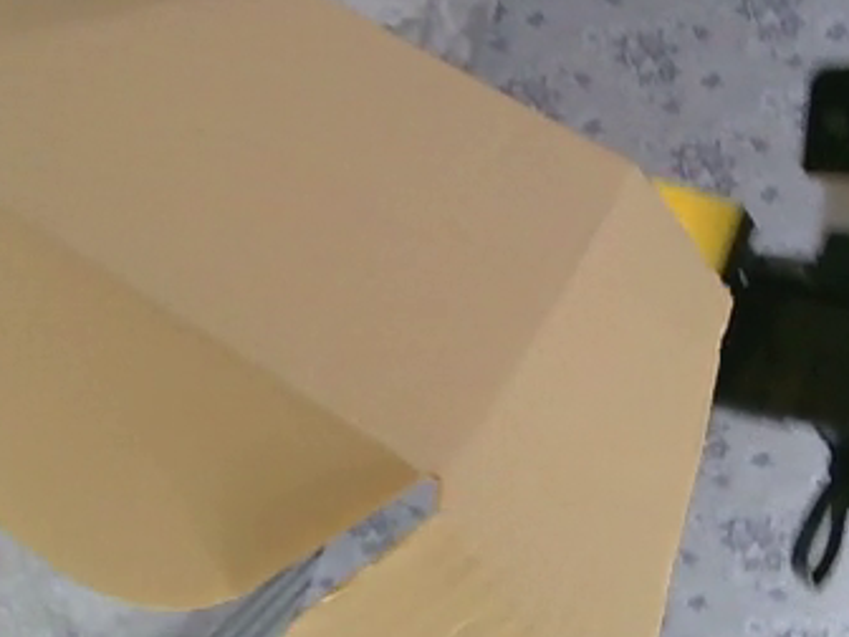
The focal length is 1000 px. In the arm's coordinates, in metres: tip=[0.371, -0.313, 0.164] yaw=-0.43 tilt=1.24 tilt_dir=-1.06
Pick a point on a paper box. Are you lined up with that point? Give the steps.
Paper box: pixel (190, 254)
Where the gripper would land if lowered straight down: left of the image
Gap right in the image ≈ 0.032 m
Gap up in the image ≈ -0.022 m
Image right, in the arm's axes = (cos(yaw), sin(yaw)) = (cos(-0.43), sin(-0.43)) = (0.909, -0.417)
Image up, in the arm's axes = (-sin(yaw), cos(yaw)) = (0.417, 0.909)
Move = gap right · image right + gap up · image up = 0.032 · (0.909, -0.417) + (-0.022) · (0.417, 0.909) = (0.020, -0.033) m
Target = tip + move = (0.371, -0.313) + (0.020, -0.033) = (0.391, -0.346) m
Distance to move = √(0.020² + (-0.033)²) = 0.039 m
Lined up (within 0.02 m)? 0.039 ≥ 0.02, so no
